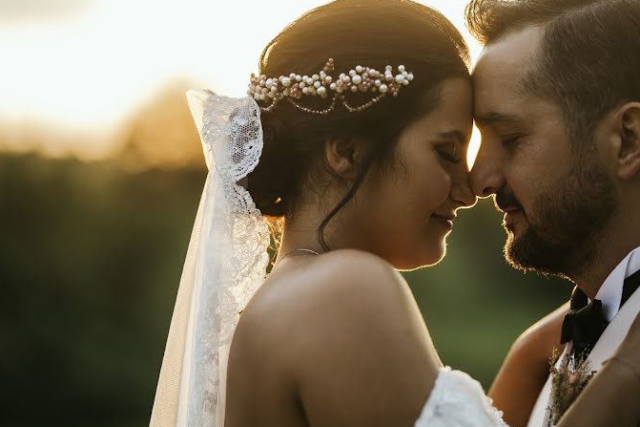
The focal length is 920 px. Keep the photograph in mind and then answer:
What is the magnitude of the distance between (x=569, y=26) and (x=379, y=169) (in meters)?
0.82

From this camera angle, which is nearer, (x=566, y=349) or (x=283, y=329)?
(x=283, y=329)

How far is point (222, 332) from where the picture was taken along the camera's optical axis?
10.1 feet

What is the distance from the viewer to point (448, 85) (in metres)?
3.03

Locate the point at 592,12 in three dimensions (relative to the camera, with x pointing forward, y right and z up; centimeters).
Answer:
(304, 91, 67)

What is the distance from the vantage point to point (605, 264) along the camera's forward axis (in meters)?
3.06

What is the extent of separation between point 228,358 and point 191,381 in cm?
38

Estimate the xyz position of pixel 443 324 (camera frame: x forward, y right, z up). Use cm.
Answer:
(1576, 210, -189)

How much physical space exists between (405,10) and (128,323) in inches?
377

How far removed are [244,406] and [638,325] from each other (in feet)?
3.69

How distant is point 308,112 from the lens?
117 inches

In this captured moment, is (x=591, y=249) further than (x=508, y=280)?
No

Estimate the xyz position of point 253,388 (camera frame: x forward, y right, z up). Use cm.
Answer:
(257, -19, -49)

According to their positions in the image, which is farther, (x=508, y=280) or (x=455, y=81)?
(x=508, y=280)

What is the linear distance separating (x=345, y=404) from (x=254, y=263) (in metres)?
0.92

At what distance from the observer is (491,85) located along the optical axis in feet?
10.2

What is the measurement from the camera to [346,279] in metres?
2.52

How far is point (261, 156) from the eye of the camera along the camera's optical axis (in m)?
3.04

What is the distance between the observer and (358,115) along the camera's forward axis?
115 inches

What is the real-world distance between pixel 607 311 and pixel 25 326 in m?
9.25

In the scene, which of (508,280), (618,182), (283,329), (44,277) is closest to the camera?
(283,329)

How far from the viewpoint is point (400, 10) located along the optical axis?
2995mm

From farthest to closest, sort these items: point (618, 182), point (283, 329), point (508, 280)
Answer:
point (508, 280) > point (618, 182) > point (283, 329)
